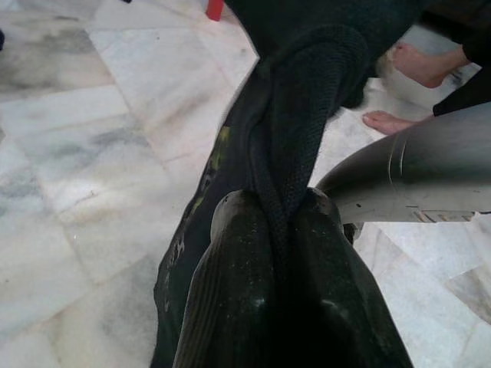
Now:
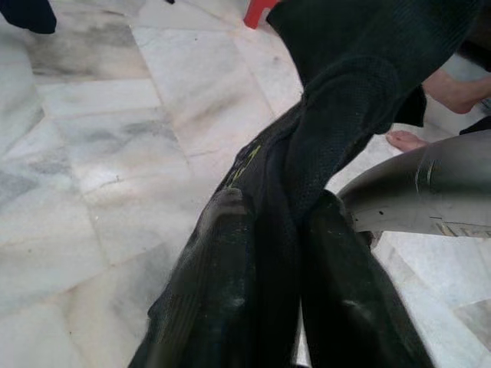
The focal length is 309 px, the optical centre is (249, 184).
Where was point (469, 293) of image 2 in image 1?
[457, 264]
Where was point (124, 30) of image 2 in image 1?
[81, 35]
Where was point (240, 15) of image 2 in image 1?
[201, 8]
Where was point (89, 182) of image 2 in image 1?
[62, 201]
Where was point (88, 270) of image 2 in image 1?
[72, 292]
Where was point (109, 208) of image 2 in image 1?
[86, 226]
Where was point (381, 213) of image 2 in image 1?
[359, 206]
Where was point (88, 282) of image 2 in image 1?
[73, 305]
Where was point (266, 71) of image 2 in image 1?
[235, 64]
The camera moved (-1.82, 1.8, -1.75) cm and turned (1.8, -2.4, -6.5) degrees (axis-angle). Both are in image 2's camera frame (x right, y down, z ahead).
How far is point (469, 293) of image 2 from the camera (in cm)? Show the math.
Match in image 1: (457, 264)
Lens distortion: small
With the camera's turn undone = (457, 264) rotated by (-1.8, 2.4, 6.5) degrees = (467, 302)
Shift in y = 302 − 293 = 9 px, too small to triangulate
Depth by eye ≈ 89.9 cm
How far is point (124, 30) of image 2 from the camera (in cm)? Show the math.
Match in image 1: (81, 35)
Lens distortion: small
With the camera's turn undone = (81, 35) rotated by (-1.8, 2.4, 6.5) degrees = (116, 33)
Shift in x = 116 − 124 = -8 px, too small to triangulate
Depth by eye ≈ 100.3 cm
